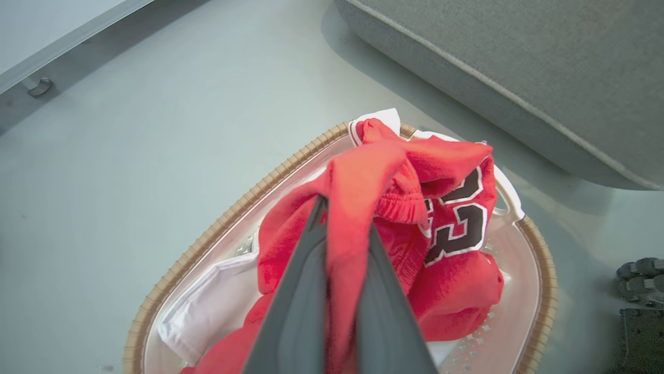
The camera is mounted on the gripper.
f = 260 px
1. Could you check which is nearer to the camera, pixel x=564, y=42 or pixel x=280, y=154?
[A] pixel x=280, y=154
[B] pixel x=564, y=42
B
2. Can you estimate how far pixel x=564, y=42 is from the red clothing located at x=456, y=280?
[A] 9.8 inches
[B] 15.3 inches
A
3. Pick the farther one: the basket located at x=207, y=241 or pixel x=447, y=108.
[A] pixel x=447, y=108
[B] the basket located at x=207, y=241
A
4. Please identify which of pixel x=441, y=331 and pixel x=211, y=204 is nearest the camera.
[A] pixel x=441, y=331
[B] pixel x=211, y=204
A
